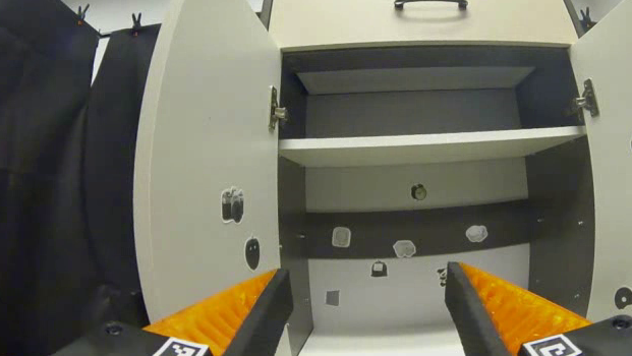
Say which is nearer to the lens: the spot at (365, 41) or the spot at (438, 312).
The spot at (365, 41).

Order the spot at (344, 319) and the spot at (504, 23) by distance to the camera: which is closest?
The spot at (504, 23).

What's the distance from my viewpoint to the spot at (128, 69)? Report lengths in inches.
Approximately 36.5in.

Let me know the depth of the spot at (581, 130). Report lengths in inches.
Approximately 13.4in.

